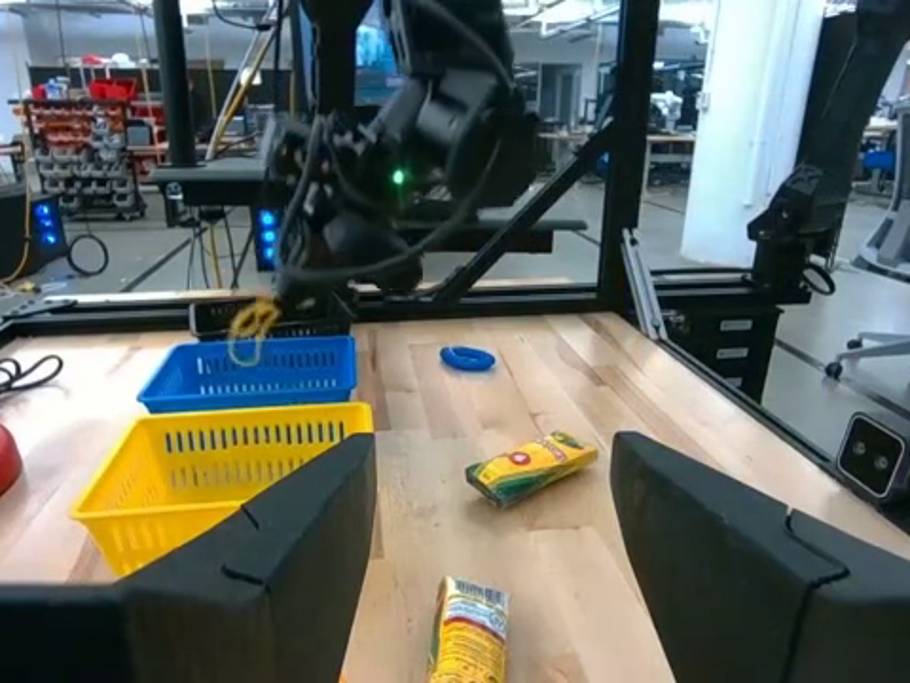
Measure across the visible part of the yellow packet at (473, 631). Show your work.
Real span: about 3.2 cm
Endpoints: (434, 629), (504, 633)
Span in pixels = sqrt((504 - 434)^2 + (633 - 629)^2) = 70 px
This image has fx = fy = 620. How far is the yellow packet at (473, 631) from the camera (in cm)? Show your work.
Distance = focal length * real span / span in pixels = 620 * 3.2 / 70 = 28.3 cm
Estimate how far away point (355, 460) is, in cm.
9.2
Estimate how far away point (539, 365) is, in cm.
63.0
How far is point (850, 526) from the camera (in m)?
0.377
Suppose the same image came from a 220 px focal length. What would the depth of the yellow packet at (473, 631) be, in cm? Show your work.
Distance = focal length * real span / span in pixels = 220 * 3.2 / 70 = 10.1 cm
